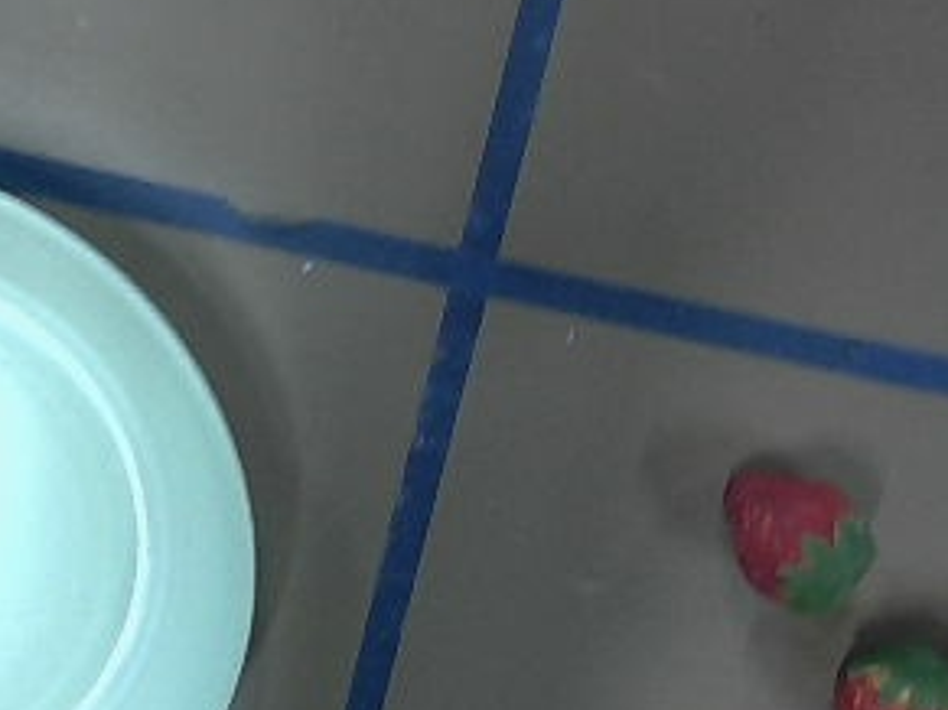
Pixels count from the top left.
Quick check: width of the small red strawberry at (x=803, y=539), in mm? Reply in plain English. The width of the small red strawberry at (x=803, y=539) is 34 mm.
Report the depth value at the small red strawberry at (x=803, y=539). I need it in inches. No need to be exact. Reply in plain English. The small red strawberry at (x=803, y=539) has a depth from the camera of 15 in.
